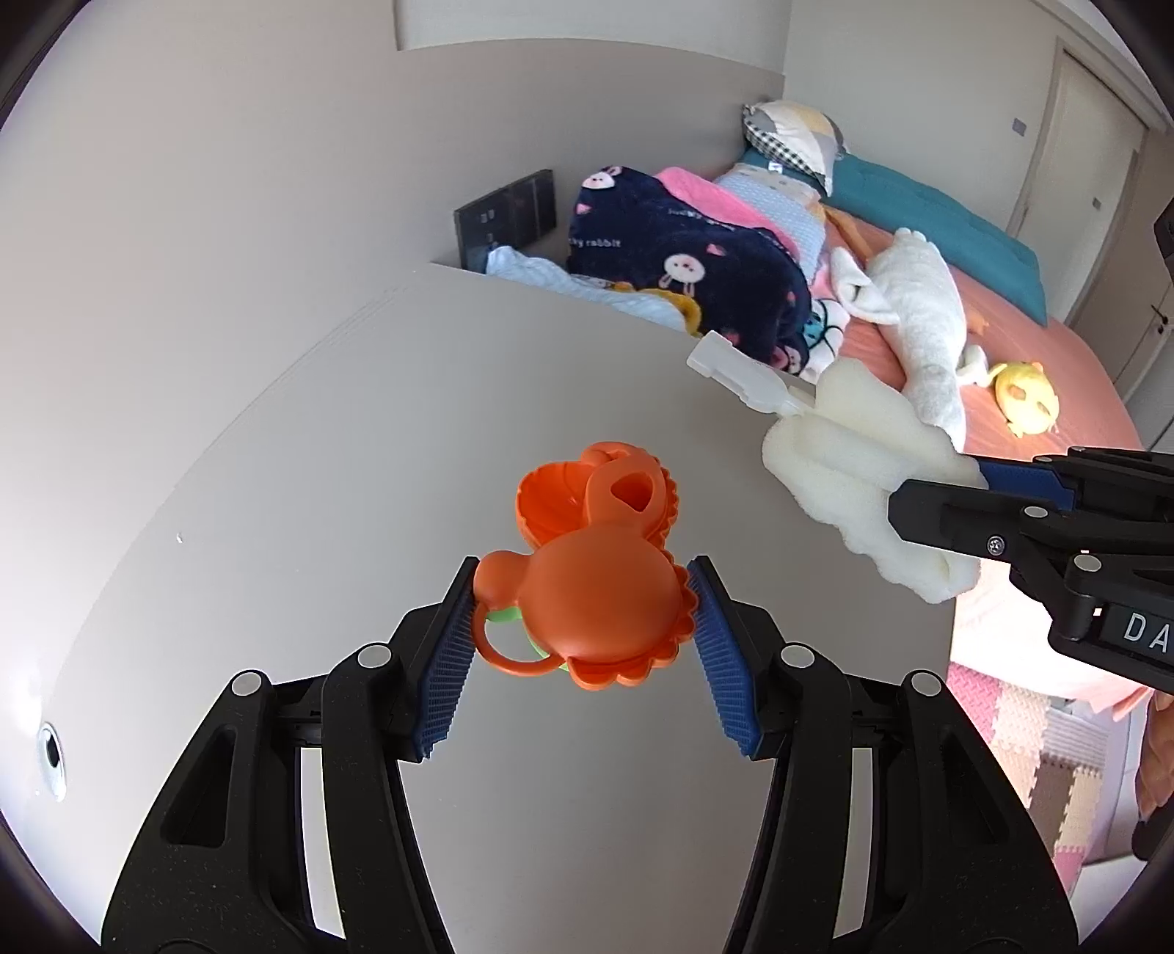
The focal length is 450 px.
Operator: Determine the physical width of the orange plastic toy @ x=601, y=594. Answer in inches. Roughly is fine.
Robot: Just about 2 in.
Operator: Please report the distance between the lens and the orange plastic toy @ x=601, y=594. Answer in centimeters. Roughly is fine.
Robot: About 9 cm.
